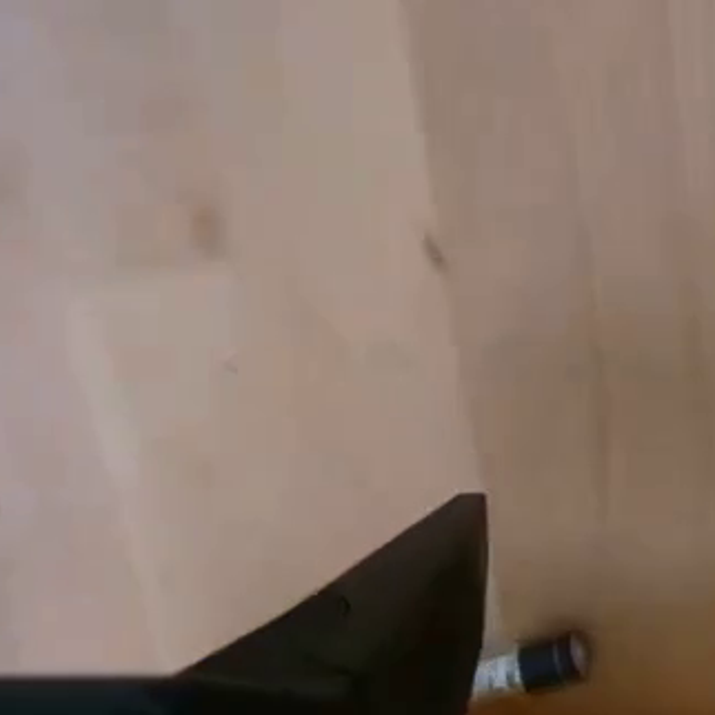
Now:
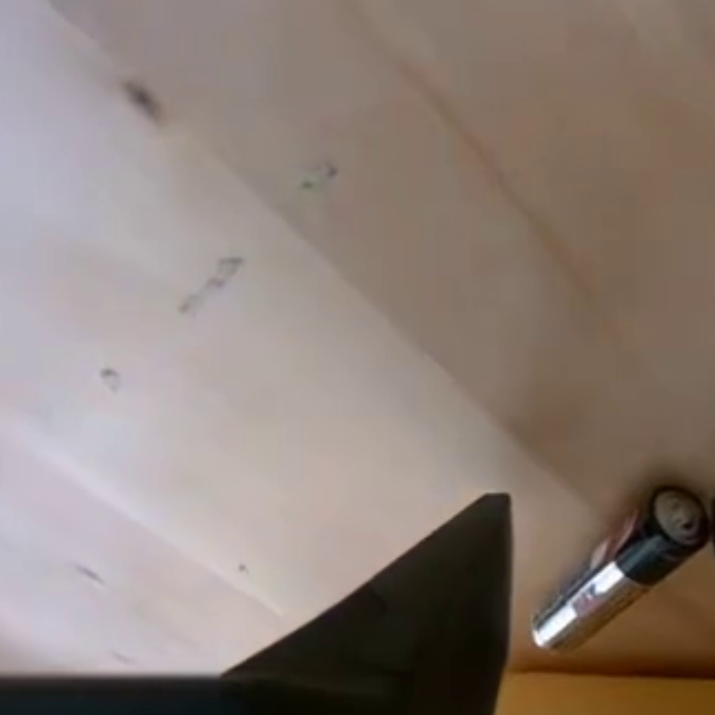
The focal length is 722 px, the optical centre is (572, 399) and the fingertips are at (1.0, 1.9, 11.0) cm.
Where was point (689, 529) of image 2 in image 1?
[581, 661]
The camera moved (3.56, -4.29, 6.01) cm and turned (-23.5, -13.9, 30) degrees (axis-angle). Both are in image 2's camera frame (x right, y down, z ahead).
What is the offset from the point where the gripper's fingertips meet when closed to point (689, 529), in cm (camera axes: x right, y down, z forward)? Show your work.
In image 1: (581, 661)
Lens distortion: small
Without the rotation = (581, 661) rotated by (23.5, 13.9, -30) degrees = (804, 286)
Disparity in y = 286 - 529 = -243 px
Pixels from centre = 286 - 399 = -113 px
Depth = (focal length * move down - pixels from centre * move ahead) / disparity = (722 * (-4.29) - (-113) * 6.01) / (-243) = (-3097.38 - (-679.13)) / (-243) = -2418.25 / (-243) = 10.0 cm
Right of the camera = (x - centre x) * depth / focal length = (689 - 572) * 10.0 / 722 = 1.6 cm
Down from the camera = (y - centre y) * depth / focal length = (529 - 399) * 10.0 / 722 = 1.8 cm
From the fingertips = (right, down, depth) - fingertips = (1.6, 1.8, 10.0) - (1.0, 1.9, 11.0) = (0.6, -0.1, -1.0) cm
If I closed now, would that point be between the fingertips? yes
